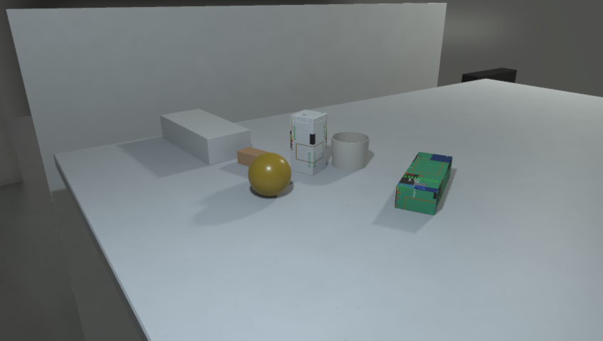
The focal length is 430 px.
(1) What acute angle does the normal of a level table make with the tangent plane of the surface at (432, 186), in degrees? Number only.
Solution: 90
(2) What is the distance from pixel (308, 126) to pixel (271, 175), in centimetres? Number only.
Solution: 13.0
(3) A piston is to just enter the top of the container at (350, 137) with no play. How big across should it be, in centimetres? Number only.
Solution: 6.5
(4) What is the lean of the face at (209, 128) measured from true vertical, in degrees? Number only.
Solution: 90
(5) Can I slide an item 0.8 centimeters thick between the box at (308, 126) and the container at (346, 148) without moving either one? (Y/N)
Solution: Y
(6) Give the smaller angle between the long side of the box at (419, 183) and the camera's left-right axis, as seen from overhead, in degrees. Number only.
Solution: 65
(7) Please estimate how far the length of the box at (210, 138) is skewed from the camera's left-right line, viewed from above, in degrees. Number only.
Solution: 51
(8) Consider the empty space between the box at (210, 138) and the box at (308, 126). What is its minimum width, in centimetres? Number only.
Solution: 11.0
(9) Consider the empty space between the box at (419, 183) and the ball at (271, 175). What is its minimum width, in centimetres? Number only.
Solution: 15.8
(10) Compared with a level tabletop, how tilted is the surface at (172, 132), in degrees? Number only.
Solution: 90
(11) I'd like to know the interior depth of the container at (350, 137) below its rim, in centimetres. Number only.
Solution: 4.5
